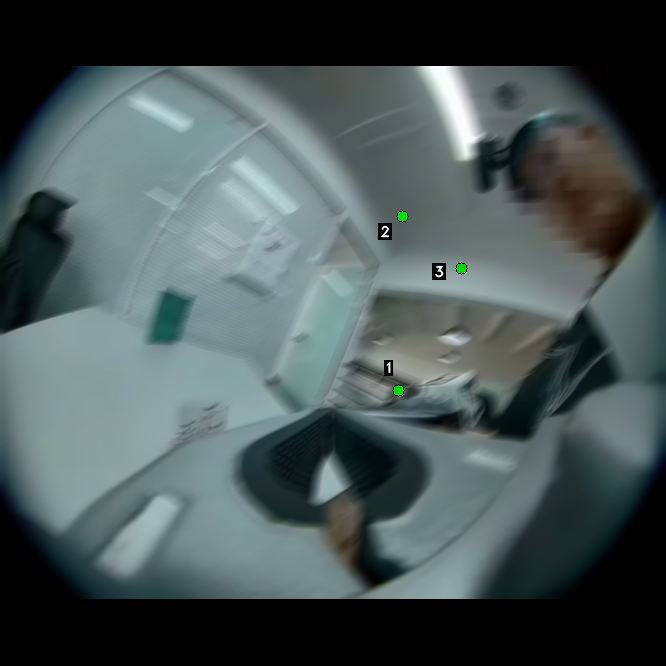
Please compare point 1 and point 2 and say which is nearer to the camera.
The closer one is point 1.

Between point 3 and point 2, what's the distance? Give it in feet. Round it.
They're about 5 ft apart.

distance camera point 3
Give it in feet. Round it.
I'd say 5 ft.

